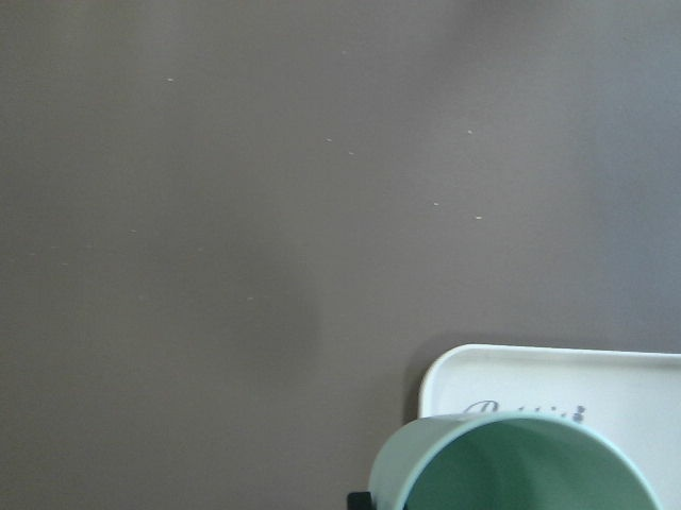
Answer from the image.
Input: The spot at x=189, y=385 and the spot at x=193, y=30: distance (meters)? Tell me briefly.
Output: The 3D distance between the spot at x=189, y=385 and the spot at x=193, y=30 comes to 0.229 m.
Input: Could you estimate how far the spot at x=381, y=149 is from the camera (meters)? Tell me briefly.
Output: The camera is separated from the spot at x=381, y=149 by 0.335 m.
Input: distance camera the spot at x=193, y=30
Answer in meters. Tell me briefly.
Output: The camera sees the spot at x=193, y=30 at a depth of 0.327 m.
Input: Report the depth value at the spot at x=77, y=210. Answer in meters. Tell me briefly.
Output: The spot at x=77, y=210 sits 0.297 m from the camera.
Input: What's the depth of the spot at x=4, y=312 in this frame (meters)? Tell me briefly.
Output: From the lens, the spot at x=4, y=312 is about 0.282 m away.
